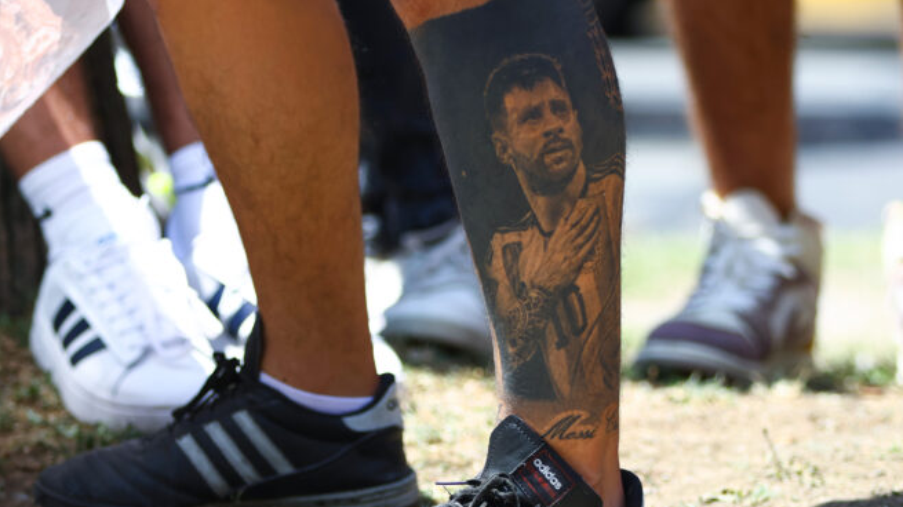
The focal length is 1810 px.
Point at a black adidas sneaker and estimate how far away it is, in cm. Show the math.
Location: (241, 460)
Edge pixels: (37, 480), (401, 444)
Size in pixels = sqrt((401 - 37)^2 + (480 - 444)^2) = 366 px
True size ≈ 28.3 cm
Depth = focal length * true size / size in pixels = 1810 * 28.3 / 366 = 140.0 cm
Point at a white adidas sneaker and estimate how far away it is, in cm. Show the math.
Location: (122, 332)
Edge pixels: (84, 245), (161, 426)
Size in pixels = sqrt((161 - 84)^2 + (426 - 245)^2) = 197 px
True size ≈ 17.3 cm
Depth = focal length * true size / size in pixels = 1810 * 17.3 / 197 = 158.9 cm
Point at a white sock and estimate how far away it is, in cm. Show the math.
Location: (84, 200)
Edge pixels: (24, 175), (159, 232)
Size in pixels = sqrt((159 - 24)^2 + (232 - 175)^2) = 147 px
True size ≈ 13.1 cm
Depth = focal length * true size / size in pixels = 1810 * 13.1 / 147 = 161.3 cm
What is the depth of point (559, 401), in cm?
119.6
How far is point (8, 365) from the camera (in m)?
1.759
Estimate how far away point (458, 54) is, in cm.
117.8
